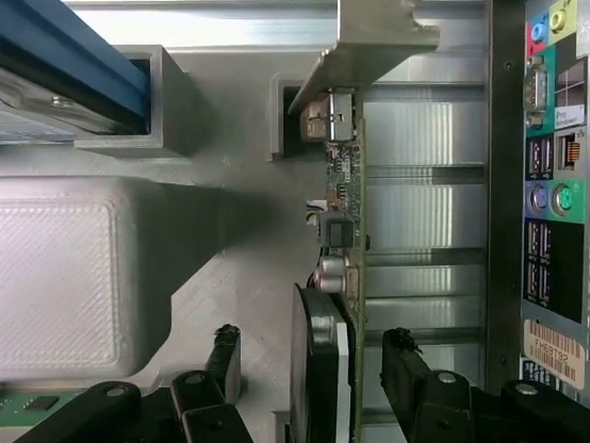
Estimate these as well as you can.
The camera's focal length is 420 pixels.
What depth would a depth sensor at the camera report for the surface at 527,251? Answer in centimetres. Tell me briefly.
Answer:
18.5 cm, roughly.
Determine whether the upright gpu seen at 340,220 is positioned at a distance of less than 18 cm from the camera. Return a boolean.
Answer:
True
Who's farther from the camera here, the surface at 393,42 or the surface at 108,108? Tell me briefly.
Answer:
The surface at 108,108 is the more distant one.
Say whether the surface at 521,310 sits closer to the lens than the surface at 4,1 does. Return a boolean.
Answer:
False
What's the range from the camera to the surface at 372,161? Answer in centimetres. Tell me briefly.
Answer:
20.2 cm or so.
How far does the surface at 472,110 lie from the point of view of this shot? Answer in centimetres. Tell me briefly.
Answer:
Its depth is about 20.1 cm.
